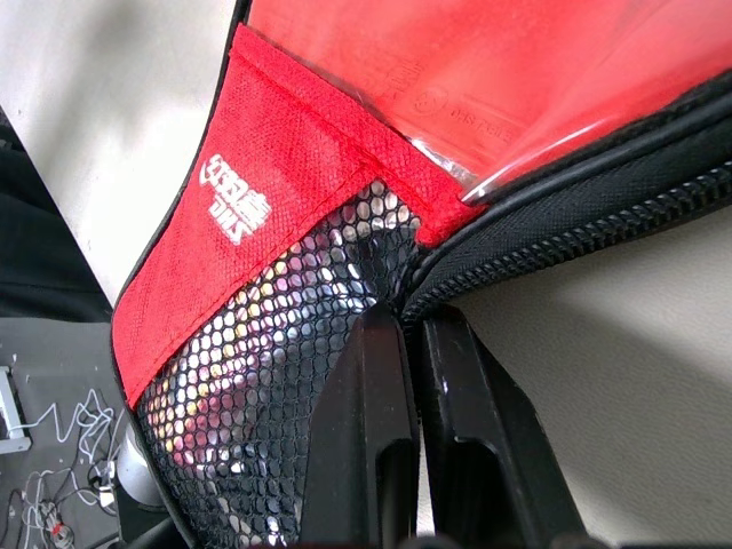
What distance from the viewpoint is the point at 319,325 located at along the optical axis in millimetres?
105

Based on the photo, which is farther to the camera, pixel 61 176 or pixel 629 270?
pixel 61 176

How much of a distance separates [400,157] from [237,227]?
59 millimetres

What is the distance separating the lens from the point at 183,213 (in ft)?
0.510

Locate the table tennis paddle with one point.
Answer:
(480,79)

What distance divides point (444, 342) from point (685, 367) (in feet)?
0.155

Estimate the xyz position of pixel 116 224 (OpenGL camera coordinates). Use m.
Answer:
(-0.136, 0.028, -0.250)

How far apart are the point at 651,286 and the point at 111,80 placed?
30.4 cm

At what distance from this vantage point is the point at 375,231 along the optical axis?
0.095m

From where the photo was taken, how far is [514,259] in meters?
0.072

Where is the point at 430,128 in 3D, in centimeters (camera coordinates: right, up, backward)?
(1.5, 3.2, -9.9)

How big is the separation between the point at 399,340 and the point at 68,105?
34.5cm

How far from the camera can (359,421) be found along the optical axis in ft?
0.209

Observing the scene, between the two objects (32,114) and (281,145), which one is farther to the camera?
(32,114)

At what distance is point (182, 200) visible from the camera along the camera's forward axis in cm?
15.7

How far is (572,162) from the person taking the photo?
0.064 m

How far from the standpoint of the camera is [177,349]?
13.2 centimetres
